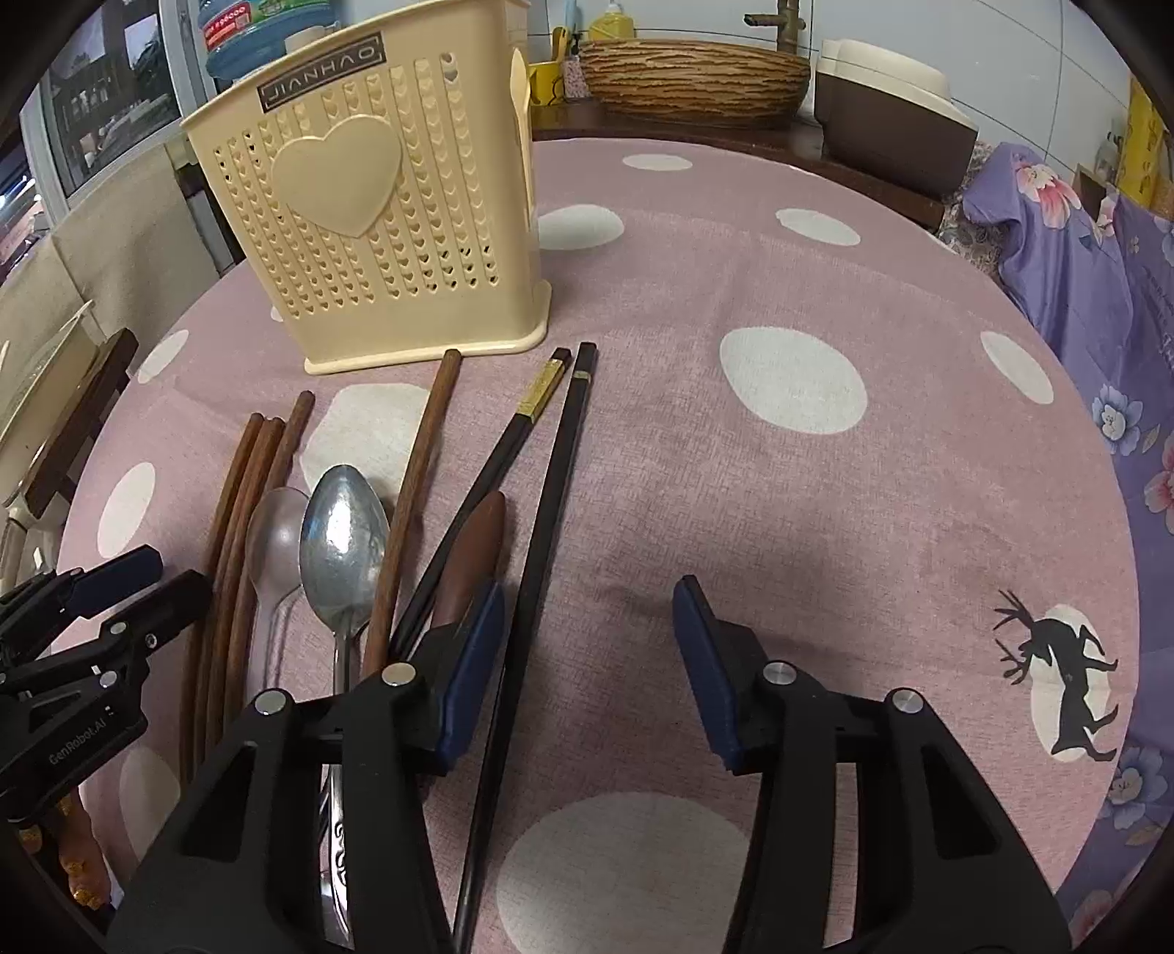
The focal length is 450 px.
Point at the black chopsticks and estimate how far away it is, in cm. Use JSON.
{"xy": [558, 472], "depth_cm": 15.0}
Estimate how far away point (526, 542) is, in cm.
14.0
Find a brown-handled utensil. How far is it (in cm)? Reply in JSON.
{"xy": [469, 550], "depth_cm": 12.8}
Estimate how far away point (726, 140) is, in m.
0.45
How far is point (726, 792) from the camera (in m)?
0.09
